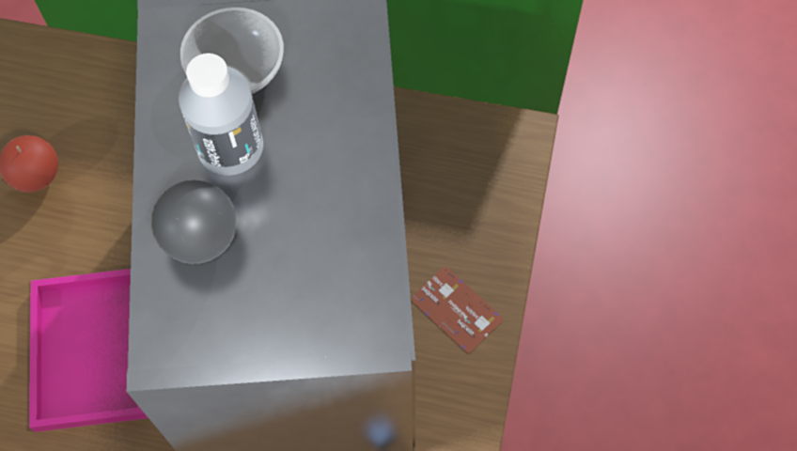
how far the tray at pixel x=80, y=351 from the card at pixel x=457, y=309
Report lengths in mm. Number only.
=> 394
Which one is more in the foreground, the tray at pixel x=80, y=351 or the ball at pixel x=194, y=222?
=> ball
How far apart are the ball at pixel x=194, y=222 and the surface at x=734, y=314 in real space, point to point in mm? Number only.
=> 1493
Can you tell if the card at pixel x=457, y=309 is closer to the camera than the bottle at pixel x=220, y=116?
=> no
